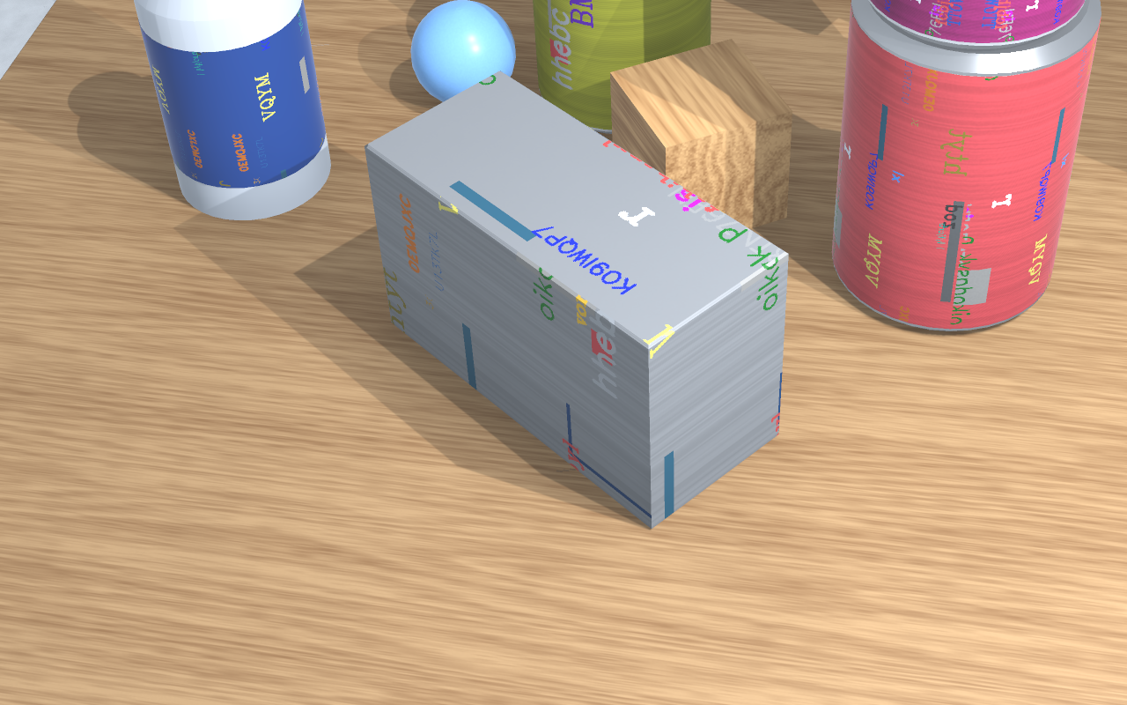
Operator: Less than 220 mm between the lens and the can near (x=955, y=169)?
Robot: No
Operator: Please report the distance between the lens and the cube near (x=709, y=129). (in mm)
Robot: Approx. 604 mm
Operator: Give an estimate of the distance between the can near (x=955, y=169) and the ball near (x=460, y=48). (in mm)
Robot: Approx. 207 mm
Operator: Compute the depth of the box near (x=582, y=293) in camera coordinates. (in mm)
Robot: Approx. 505 mm
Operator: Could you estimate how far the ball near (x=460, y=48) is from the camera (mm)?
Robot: Approx. 668 mm
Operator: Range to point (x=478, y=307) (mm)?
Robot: Approx. 555 mm
